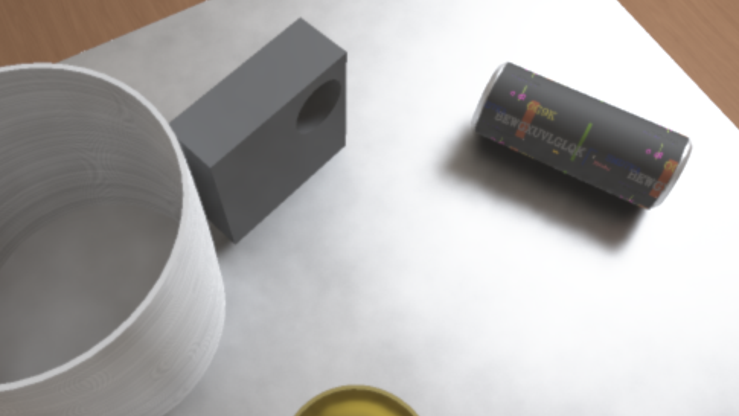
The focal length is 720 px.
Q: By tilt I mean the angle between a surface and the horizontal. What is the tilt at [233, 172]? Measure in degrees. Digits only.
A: 90
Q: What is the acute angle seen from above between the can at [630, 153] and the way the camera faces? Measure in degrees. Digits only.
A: 65
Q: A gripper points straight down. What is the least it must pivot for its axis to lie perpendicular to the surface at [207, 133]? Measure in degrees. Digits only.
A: 0
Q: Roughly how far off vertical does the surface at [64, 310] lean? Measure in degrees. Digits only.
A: 90
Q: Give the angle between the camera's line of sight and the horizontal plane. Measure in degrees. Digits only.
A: 63
